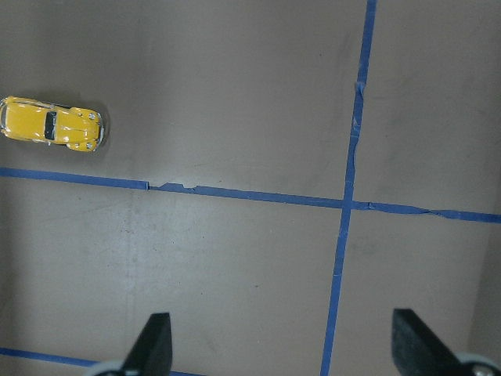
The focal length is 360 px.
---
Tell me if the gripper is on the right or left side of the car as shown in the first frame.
Right.
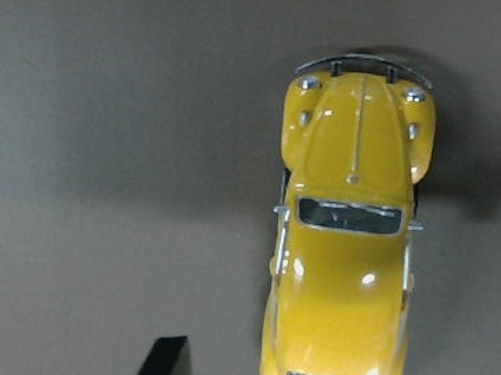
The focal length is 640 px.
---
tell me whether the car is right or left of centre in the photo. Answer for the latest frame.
Right.
